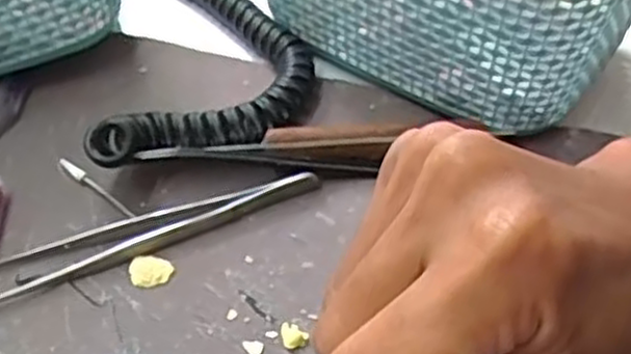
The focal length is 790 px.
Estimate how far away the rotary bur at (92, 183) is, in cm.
31.0
